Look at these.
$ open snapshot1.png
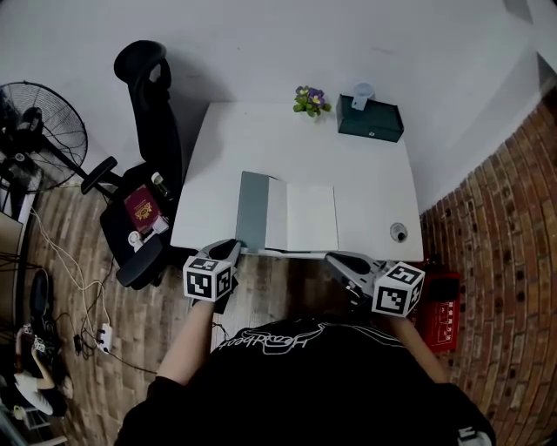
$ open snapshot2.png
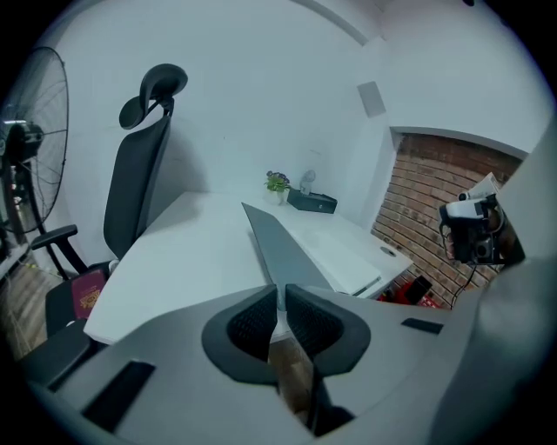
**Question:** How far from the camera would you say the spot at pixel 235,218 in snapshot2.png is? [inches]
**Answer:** 14.7

